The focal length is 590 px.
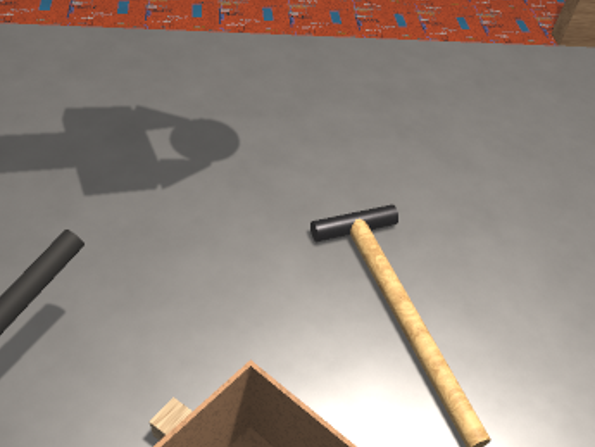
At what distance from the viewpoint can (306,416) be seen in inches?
18.08

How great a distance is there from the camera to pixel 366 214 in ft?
2.437

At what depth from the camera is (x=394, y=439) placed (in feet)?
1.854

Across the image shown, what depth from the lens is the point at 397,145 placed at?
0.884m

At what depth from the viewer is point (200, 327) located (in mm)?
643
